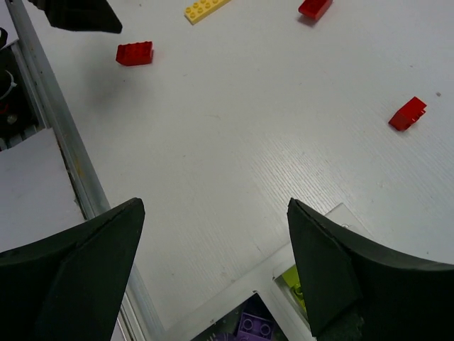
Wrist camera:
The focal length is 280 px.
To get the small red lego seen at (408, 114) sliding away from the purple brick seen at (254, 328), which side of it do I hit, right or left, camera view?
left

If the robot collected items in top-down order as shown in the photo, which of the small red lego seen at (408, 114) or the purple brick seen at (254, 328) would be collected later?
the purple brick

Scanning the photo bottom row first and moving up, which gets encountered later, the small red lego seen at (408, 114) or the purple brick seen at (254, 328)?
the small red lego

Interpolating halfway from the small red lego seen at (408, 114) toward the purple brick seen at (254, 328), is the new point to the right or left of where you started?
left

